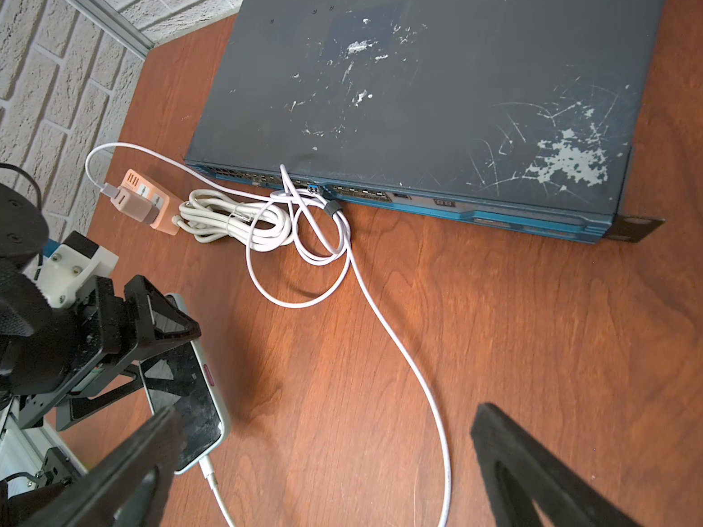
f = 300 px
### Where's the large dark grey box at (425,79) relative to you, gripper frame, all three ways in millimetres?
79 mm to the right, 95 mm up, 228 mm forward

### How long is a straight line from the fingertips to the pink power strip in millimetres?
430 mm

### Is the gap between the fingertips and the charger block smaller than 290 mm?
No

